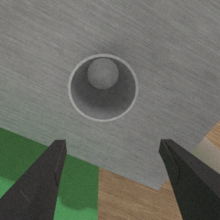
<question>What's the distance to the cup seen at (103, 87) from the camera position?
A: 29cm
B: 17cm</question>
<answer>A</answer>
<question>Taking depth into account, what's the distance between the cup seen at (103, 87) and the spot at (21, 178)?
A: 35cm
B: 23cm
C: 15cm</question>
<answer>B</answer>
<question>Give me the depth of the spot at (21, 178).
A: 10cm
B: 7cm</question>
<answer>B</answer>
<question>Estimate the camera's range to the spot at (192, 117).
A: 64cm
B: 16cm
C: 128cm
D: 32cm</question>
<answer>D</answer>
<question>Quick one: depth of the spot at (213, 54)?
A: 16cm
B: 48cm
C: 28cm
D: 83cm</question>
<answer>C</answer>
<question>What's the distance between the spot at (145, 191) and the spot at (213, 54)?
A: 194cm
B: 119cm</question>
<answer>B</answer>
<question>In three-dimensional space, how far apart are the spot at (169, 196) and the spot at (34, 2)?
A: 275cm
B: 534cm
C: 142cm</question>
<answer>C</answer>
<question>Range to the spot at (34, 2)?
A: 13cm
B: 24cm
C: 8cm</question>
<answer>B</answer>
